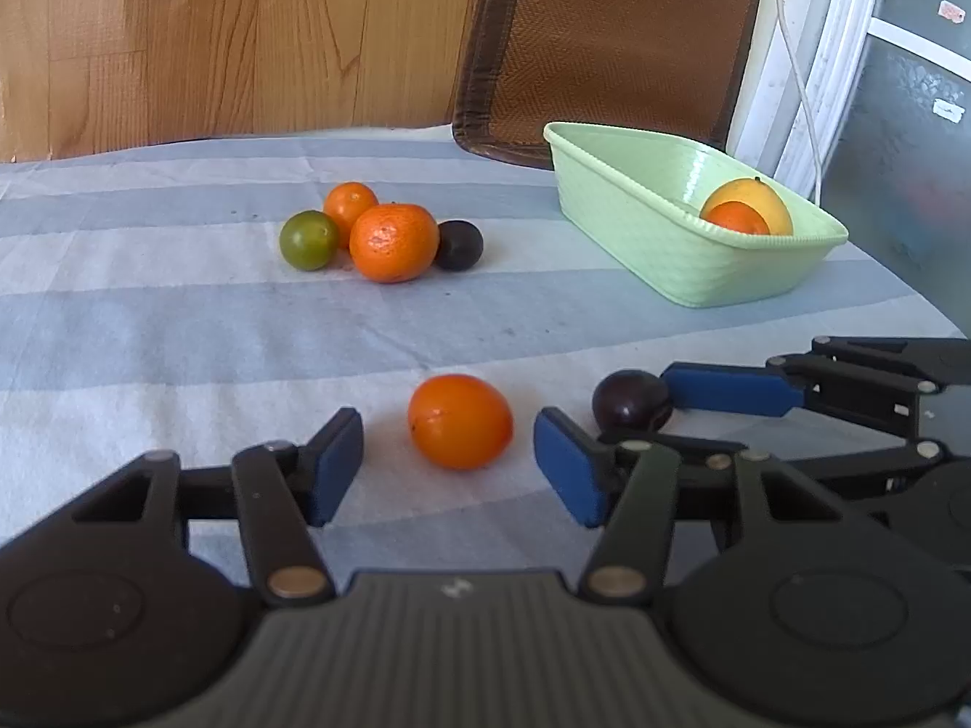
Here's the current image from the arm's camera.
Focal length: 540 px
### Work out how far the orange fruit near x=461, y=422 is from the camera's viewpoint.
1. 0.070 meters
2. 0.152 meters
2. 0.152 meters

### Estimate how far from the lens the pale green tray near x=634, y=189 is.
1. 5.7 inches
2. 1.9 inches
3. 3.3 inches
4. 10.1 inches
4. 10.1 inches

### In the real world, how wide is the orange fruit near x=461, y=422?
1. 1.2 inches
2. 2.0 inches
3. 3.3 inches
1. 1.2 inches

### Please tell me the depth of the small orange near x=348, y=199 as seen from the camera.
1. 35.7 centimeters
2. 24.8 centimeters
2. 24.8 centimeters

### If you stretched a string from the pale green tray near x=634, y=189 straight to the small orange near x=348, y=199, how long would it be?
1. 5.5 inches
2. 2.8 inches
1. 5.5 inches

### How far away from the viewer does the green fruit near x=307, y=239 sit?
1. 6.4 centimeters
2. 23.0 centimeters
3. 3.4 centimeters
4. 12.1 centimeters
2. 23.0 centimeters

